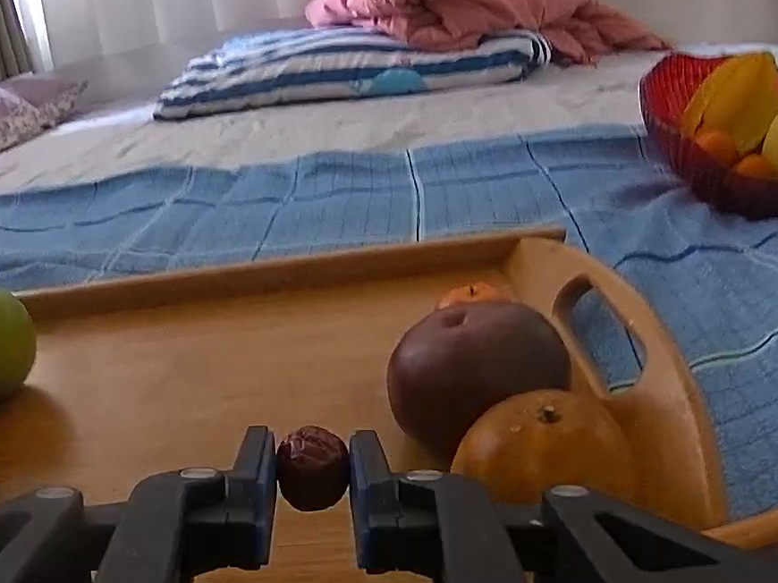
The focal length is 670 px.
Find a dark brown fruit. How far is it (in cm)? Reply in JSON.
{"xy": [466, 359], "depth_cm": 21.5}
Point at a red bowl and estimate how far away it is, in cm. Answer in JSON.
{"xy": [665, 92], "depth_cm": 49.3}
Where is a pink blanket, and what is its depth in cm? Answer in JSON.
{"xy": [432, 4], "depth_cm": 106.2}
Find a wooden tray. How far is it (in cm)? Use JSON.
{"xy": [153, 375], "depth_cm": 31.7}
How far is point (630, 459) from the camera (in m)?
0.16
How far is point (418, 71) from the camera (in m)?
1.05
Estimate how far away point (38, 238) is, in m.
0.57
